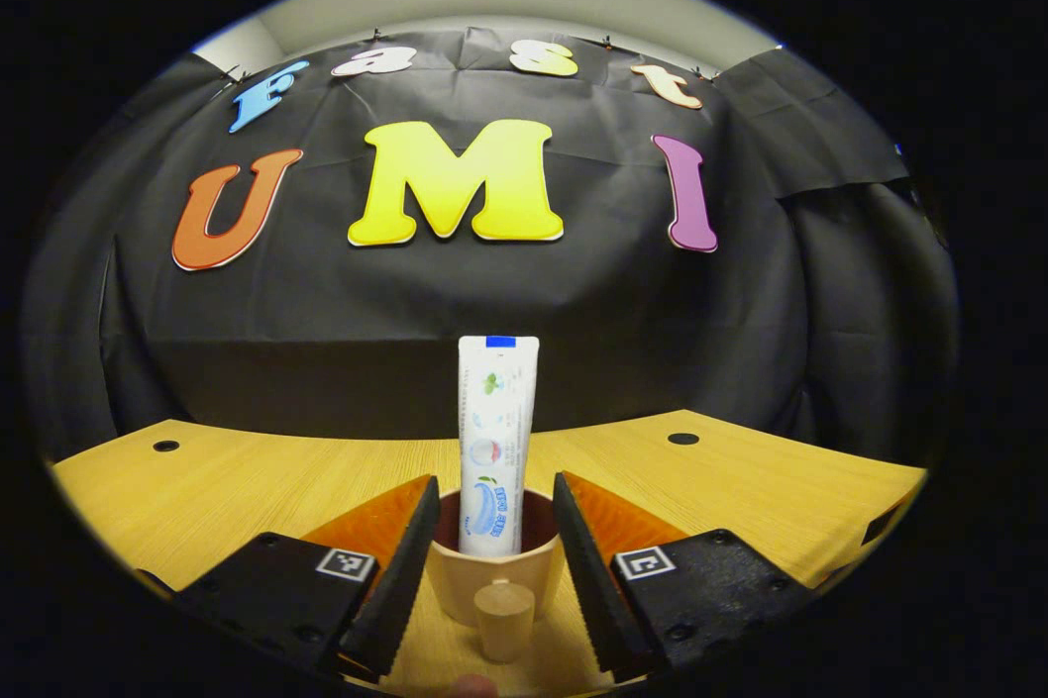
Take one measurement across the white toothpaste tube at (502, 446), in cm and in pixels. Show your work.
Actual size ≈ 2.9 cm
Endpoints: (460, 446), (527, 446)
Apparent size = 527 - 460 = 67 px
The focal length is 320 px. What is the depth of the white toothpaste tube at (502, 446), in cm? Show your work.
Distance = focal length * actual size / apparent size = 320 * 2.9 / 67 = 13.9 cm
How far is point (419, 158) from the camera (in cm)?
43.2
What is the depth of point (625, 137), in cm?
48.7
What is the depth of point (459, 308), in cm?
44.4
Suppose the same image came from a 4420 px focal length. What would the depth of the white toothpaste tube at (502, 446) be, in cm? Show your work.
Distance = focal length * actual size / apparent size = 4420 * 2.9 / 67 = 191.3 cm
